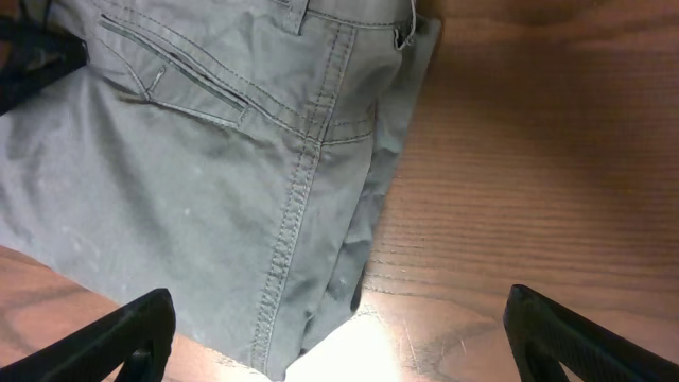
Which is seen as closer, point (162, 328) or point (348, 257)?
point (162, 328)

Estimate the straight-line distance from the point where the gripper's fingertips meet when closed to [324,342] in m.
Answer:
0.16

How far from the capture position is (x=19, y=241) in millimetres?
255

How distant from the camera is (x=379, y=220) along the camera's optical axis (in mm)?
230

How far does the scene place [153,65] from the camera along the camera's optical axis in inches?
9.07

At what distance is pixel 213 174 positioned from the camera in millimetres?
226

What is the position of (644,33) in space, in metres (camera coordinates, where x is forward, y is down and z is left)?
(0.207, -0.095, -0.187)

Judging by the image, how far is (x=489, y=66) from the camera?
218 millimetres

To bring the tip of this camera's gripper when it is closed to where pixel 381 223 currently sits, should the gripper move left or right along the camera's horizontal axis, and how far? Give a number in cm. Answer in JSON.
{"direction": "right", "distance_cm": 3.0}

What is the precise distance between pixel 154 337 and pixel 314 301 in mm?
148

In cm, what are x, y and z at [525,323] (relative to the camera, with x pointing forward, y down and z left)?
(8.4, 3.3, -4.7)

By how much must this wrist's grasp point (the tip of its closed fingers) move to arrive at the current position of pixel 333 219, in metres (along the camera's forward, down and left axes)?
(0.125, -0.016, 0.002)

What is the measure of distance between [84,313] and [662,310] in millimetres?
399

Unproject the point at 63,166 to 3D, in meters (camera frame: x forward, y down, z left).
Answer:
(0.239, -0.017, 0.192)

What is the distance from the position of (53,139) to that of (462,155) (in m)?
0.28

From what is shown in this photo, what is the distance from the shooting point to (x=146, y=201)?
0.23 meters

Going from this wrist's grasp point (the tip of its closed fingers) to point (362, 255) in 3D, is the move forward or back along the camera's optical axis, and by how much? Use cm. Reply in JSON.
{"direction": "forward", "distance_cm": 13.6}

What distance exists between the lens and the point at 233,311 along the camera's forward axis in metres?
0.23

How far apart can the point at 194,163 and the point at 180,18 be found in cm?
9.7

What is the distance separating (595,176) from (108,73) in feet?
1.08

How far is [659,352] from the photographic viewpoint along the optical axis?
0.21m

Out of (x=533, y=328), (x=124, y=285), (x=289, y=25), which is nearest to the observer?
(x=533, y=328)

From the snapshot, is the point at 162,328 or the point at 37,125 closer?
the point at 162,328

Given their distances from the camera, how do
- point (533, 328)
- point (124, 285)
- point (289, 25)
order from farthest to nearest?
point (124, 285) → point (289, 25) → point (533, 328)

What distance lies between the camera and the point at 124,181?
23.4 cm

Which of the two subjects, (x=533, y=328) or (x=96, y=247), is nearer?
(x=533, y=328)

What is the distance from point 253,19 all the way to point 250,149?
83mm
